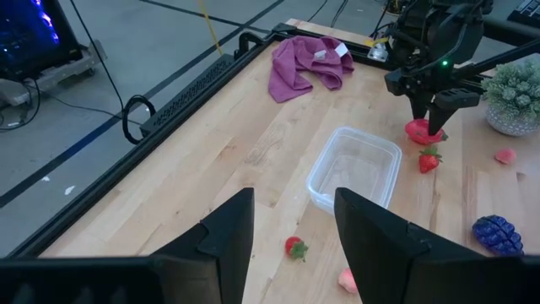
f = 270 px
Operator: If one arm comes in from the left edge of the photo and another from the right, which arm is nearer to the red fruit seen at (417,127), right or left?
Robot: right
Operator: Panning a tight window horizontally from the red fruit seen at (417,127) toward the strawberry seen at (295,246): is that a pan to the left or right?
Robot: left
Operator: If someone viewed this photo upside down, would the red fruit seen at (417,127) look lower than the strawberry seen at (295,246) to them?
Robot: yes
